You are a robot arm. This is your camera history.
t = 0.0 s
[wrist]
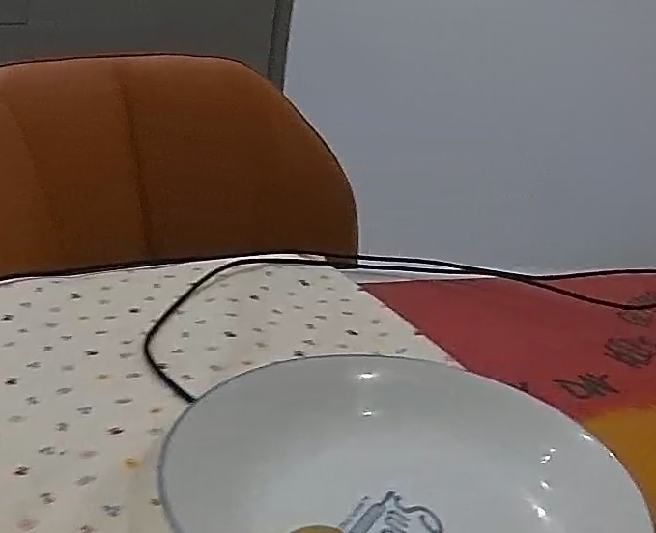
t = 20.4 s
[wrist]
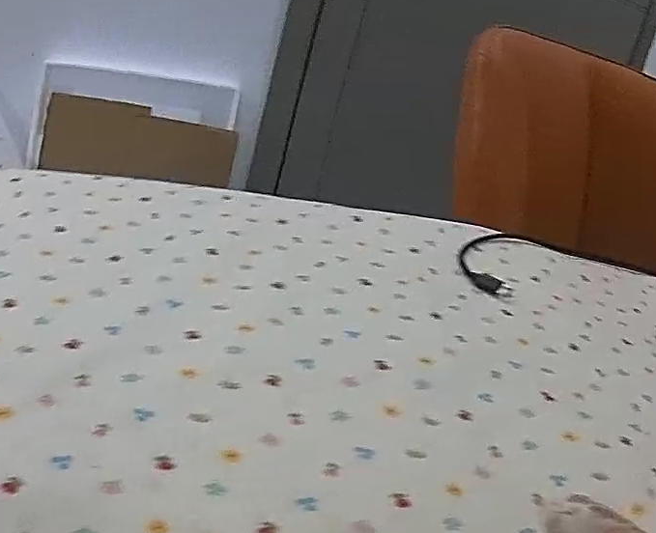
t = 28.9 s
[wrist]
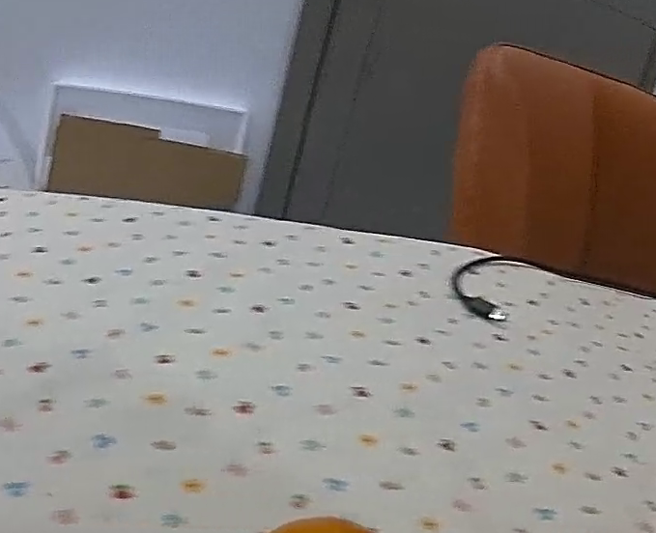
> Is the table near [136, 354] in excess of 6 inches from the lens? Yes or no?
Yes
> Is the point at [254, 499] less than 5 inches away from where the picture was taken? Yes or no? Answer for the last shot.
No
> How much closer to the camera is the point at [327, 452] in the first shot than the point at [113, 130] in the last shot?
46.6 inches
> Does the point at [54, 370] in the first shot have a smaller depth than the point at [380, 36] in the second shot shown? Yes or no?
Yes
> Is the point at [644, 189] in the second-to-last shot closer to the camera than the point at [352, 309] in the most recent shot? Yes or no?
No
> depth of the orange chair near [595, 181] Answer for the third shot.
Approximately 27.4 inches
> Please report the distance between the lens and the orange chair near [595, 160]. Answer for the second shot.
Approximately 28.1 inches
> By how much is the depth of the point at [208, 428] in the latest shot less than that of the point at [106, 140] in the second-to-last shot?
49.5 inches
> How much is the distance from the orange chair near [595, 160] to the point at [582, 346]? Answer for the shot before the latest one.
Approximately 14.7 inches
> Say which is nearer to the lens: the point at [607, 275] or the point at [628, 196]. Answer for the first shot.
The point at [607, 275]
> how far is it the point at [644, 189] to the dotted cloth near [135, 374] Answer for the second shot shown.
Approximately 24.8 inches
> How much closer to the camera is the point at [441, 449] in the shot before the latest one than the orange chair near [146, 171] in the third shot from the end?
16.6 inches
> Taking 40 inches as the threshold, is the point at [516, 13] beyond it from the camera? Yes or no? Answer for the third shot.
Yes
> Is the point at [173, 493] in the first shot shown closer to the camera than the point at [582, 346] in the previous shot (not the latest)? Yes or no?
Yes
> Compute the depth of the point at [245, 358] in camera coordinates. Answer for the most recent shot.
Approximately 12.4 inches
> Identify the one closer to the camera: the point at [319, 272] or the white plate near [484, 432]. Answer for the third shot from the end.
The white plate near [484, 432]
